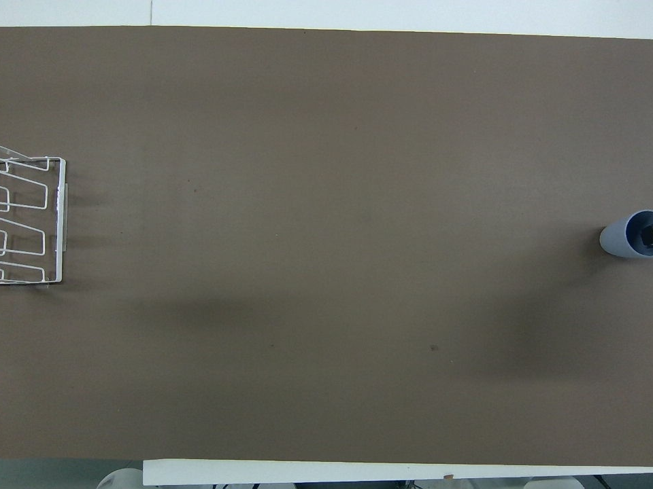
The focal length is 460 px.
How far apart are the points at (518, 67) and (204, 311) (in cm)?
74.8
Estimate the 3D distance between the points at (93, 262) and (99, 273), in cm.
2.3
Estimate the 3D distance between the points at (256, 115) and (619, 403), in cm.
84.9
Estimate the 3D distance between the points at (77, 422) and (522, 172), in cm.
92.2
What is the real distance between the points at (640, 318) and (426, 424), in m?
0.43
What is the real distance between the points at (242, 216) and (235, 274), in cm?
10.7
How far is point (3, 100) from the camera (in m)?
0.88
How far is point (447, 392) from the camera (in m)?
0.83
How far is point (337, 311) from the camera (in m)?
0.84
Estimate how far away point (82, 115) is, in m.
0.87
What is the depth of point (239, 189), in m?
0.86
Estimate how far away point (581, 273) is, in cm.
84.8
